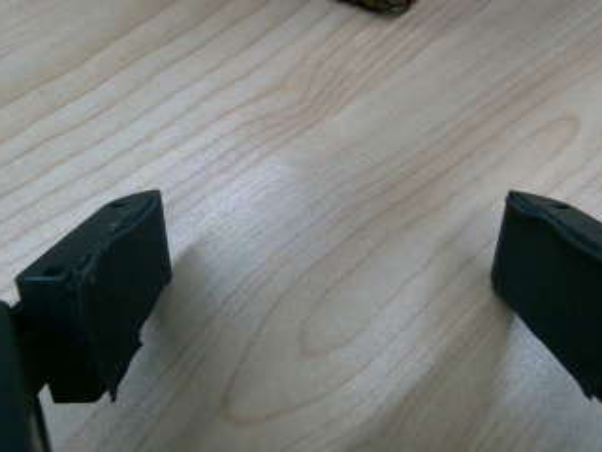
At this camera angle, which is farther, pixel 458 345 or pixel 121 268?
pixel 458 345

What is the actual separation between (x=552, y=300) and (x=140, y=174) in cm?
10.4

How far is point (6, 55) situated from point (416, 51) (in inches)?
5.30

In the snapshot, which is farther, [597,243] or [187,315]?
[187,315]

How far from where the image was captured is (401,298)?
0.329ft

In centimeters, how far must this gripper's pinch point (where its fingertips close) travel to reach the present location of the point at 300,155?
2.5

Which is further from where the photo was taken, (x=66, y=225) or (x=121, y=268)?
(x=66, y=225)

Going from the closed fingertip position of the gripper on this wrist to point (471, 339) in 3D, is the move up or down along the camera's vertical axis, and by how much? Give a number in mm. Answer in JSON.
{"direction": "down", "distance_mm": 25}

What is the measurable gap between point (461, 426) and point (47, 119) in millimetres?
139

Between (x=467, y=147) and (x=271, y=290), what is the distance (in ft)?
0.23

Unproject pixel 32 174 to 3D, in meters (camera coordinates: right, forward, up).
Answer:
(-0.076, 0.115, 0.015)

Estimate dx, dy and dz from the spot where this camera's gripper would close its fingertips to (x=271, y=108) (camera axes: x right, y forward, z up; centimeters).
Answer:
(-1.9, 1.3, 3.8)

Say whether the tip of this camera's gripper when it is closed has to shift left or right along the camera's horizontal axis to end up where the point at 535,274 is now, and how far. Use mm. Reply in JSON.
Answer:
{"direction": "right", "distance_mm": 35}

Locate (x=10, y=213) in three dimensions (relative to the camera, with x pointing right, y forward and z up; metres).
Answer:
(-0.078, 0.110, 0.003)

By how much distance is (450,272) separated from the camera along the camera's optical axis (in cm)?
10.3

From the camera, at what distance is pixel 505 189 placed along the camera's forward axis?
0.372 ft

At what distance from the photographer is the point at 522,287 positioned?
0.272 feet

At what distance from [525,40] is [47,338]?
15.8 cm

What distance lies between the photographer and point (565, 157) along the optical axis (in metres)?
0.12

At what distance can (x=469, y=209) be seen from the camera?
0.362 ft

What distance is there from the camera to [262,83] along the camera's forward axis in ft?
0.42

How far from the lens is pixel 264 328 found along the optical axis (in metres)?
0.10

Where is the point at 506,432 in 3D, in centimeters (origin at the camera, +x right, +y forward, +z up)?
(4.5, 8.8, -4.5)

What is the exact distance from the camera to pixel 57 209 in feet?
0.36

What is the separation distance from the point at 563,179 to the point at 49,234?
5.57 inches
